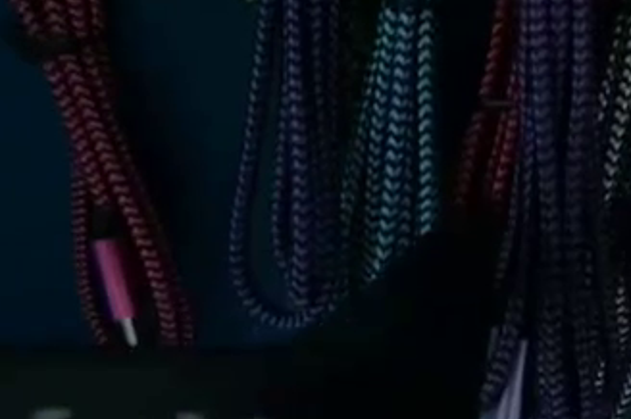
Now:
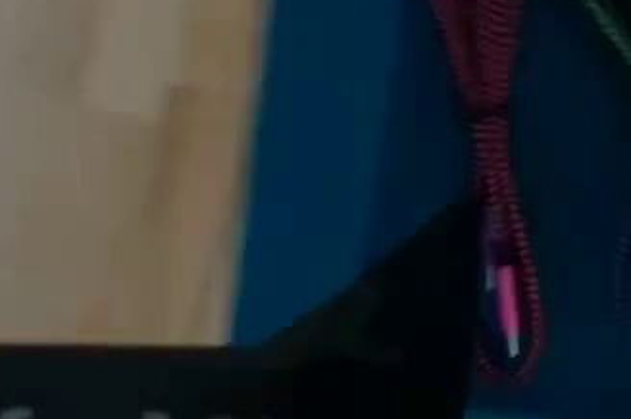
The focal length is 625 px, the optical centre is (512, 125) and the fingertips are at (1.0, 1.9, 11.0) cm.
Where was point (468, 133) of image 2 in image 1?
[44, 76]
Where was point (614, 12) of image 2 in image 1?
out of view
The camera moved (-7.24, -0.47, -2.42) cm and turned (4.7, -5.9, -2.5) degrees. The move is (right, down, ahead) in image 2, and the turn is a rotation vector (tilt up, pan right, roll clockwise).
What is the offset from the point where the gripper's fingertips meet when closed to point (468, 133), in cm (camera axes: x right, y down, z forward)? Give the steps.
In image 1: (44, 76)
Lens distortion: small
Without the rotation = (44, 76) rotated by (-4.7, 5.9, 2.5) degrees = (140, 111)
Disparity in x = 140 - 468 = -328 px
Pixels from centre = 140 - 512 = -372 px
Depth = (focal length × move right - pixels from centre × move ahead) / disparity = (625 × (-7.24) - (-372) × (-2.42)) / (-328) = (-4525 - 900.24) / (-328) = -5425.24 / (-328) = 16.5 cm
Right of the camera = (x - centre x) × depth / focal length = (468 - 512) × 16.5 / 625 = -1.2 cm
Down from the camera = (y - centre y) × depth / focal length = (133 - 125) × 16.5 / 625 = 0.2 cm
From the fingertips = (right, down, depth) - fingertips = (-1.2, 0.2, 16.5) - (1.0, 1.9, 11.0) = (-2.2, -1.7, 5.5) cm
If I closed now, would that point be between the fingertips? no
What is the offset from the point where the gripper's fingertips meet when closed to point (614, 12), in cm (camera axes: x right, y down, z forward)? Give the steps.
In image 1: out of view, so can't triangulate
Depth by eye ≈ 15.5 cm
Right of the camera = (x - centre x) × depth / focal length = (614 - 512) × 15.5 / 625 = 2.5 cm
Down from the camera = (y - centre y) × depth / focal length = (12 - 125) × 15.5 / 625 = -2.8 cm
From the fingertips = (right, down, depth) - fingertips = (2.5, -2.8, 15.5) - (1.0, 1.9, 11.0) = (1.5, -4.7, 4.5) cm
If I closed now, would that point be between the fingertips? no
